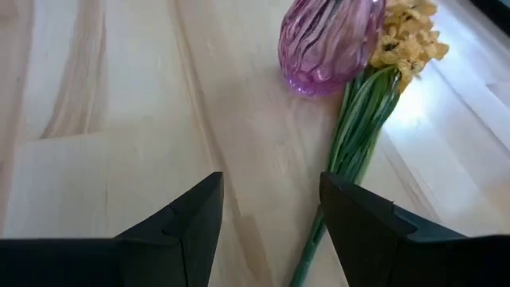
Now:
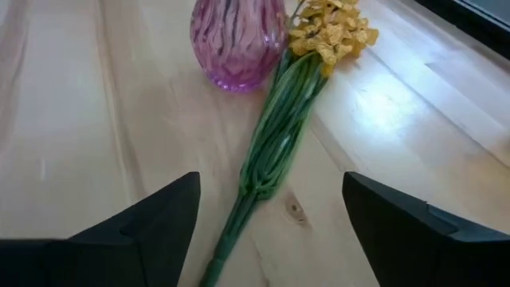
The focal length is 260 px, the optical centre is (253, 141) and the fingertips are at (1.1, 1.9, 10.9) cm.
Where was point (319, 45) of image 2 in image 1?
[400, 62]
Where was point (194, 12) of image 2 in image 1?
[289, 14]
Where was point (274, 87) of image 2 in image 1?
[351, 99]
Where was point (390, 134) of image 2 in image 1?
[447, 153]
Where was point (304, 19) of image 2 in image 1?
[382, 29]
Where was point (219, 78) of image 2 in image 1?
[296, 82]
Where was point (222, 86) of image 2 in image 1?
[299, 90]
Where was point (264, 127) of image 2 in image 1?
[343, 140]
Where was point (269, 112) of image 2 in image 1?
[348, 125]
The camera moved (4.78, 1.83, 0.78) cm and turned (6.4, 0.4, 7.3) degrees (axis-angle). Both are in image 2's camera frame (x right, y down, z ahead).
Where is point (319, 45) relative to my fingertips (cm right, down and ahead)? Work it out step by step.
In image 1: (400, 62)
Lens distortion: small
Without the rotation = (400, 62) rotated by (-6.4, -0.4, -7.3) degrees = (384, 76)
Parallax in x = 384 - 319 = 65 px
Pixels from centre = 384 - 253 = 131 px
Depth = (focal length × move right - pixels from centre × move ahead) / parallax = (260 × 4.78 - 131 × 0.78) / 65 = (1242.8 - 102.18) / 65 = 1140.62 / 65 = 17.5 cm
Right of the camera = (x - centre x) × depth / focal length = (319 - 253) × 17.5 / 260 = 4.4 cm
Down from the camera = (y - centre y) × depth / focal length = (45 - 141) × 17.5 / 260 = -6.5 cm
From the fingertips = (right, down, depth) - fingertips = (4.4, -6.5, 17.5) - (1.1, 1.9, 10.9) = (3.3, -8.4, 6.6) cm
Between the fingers? no
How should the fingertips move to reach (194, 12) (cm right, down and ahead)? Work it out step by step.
In image 1: (289, 14)
Lens distortion: small
Without the rotation = (289, 14) rotated by (-6.4, -0.4, -7.3) degrees = (272, 45)
Parallax in x = 272 - 194 = 78 px
Pixels from centre = 272 - 253 = 19 px
Depth = (focal length × move right - pixels from centre × move ahead) / parallax = (260 × 4.78 - 19 × 0.78) / 78 = (1242.8 - 14.82) / 78 = 1227.98 / 78 = 15.7 cm
Right of the camera = (x - centre x) × depth / focal length = (194 - 253) × 15.7 / 260 = -3.6 cm
Down from the camera = (y - centre y) × depth / focal length = (12 - 141) × 15.7 / 260 = -7.8 cm
From the fingertips = (right, down, depth) - fingertips = (-3.6, -7.8, 15.7) - (1.1, 1.9, 10.9) = (-4.7, -9.7, 4.8) cm
Between the fingers? no
